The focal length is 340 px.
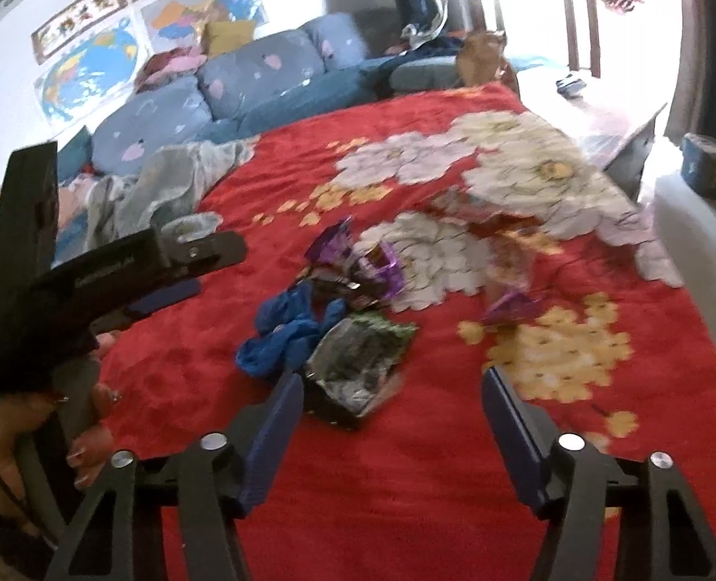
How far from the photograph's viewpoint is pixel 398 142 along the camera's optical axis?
0.403 meters

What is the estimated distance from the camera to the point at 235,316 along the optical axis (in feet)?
0.805

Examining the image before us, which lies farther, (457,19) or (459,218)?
(457,19)

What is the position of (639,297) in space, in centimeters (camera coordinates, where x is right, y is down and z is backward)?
(17.4, 0.4, -15.4)

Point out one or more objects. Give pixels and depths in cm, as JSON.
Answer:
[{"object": "dark foil wrapper", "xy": [358, 365], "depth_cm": 17.5}, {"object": "brown paper bag", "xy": [483, 61], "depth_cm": 77.2}, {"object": "blue sofa", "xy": [235, 91], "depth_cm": 202.4}]

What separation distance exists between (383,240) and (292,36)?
9.156ft

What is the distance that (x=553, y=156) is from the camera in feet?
0.904

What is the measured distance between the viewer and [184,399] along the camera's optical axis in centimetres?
20.0

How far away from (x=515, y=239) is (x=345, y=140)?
335 mm

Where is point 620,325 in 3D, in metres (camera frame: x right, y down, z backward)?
(0.150, 0.020, -0.149)

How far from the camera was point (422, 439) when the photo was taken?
0.145 meters

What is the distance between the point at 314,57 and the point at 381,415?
282.5 centimetres

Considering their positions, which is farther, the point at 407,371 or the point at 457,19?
the point at 457,19

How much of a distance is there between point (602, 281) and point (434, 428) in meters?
0.142

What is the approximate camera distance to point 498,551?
0.317 ft

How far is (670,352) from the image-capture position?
0.123 metres

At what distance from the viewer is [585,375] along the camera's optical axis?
0.456 ft

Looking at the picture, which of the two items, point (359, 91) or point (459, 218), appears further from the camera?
point (359, 91)
